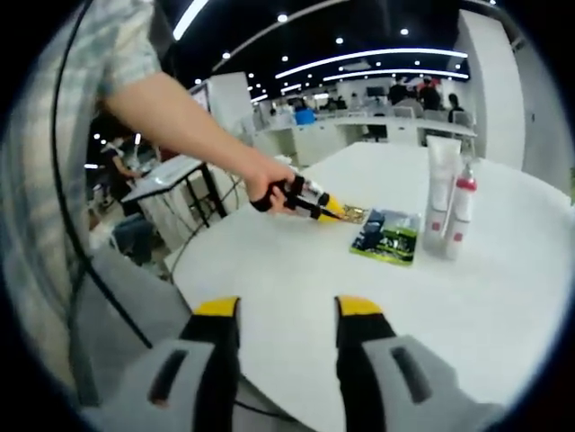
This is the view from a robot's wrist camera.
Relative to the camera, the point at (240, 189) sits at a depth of 7 ft.
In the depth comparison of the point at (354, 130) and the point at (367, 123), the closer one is the point at (367, 123).
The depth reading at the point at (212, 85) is 11 ft.
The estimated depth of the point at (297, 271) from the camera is 1 ft.
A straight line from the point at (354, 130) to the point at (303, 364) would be 11 ft long.
